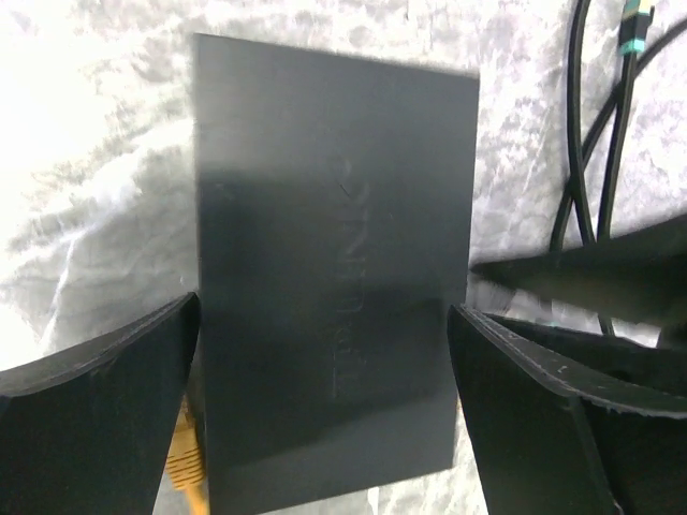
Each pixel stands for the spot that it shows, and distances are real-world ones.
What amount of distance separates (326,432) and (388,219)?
0.080m

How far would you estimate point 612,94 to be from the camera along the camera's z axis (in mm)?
255

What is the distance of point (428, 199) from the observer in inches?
6.15

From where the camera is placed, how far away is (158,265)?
14.5 centimetres

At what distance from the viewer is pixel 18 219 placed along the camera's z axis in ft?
0.408

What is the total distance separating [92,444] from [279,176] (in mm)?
86

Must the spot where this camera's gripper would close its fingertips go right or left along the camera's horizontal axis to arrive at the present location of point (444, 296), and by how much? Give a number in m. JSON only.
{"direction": "right", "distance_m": 0.047}

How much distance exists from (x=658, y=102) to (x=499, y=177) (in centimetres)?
16.2

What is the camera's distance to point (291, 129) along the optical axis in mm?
133

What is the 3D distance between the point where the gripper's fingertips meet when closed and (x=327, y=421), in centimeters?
4.0

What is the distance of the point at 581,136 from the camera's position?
0.238 meters

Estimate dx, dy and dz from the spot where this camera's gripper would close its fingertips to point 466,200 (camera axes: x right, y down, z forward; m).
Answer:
(0.054, -0.041, 0.014)

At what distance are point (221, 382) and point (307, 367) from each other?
29 mm

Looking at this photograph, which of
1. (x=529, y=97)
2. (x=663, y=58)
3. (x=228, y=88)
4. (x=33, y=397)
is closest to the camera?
(x=33, y=397)

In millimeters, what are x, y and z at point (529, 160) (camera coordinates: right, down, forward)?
(103, -55, 229)

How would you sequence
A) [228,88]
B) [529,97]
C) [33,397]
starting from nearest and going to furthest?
[33,397]
[228,88]
[529,97]

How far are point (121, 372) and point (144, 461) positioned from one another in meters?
0.028

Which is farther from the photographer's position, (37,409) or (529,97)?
(529,97)

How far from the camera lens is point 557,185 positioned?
0.244 metres

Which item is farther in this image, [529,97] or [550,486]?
[529,97]

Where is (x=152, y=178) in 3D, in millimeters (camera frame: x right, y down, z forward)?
(-64, -27, 141)

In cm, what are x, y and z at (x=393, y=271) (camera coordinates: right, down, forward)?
(1.9, 0.4, 15.3)

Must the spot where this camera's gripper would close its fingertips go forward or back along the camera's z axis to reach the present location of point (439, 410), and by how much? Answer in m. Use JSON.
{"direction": "forward", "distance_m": 0.021}

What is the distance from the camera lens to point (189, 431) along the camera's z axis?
14.3 cm

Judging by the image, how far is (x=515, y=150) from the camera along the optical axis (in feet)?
0.732

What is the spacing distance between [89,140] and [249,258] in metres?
0.062
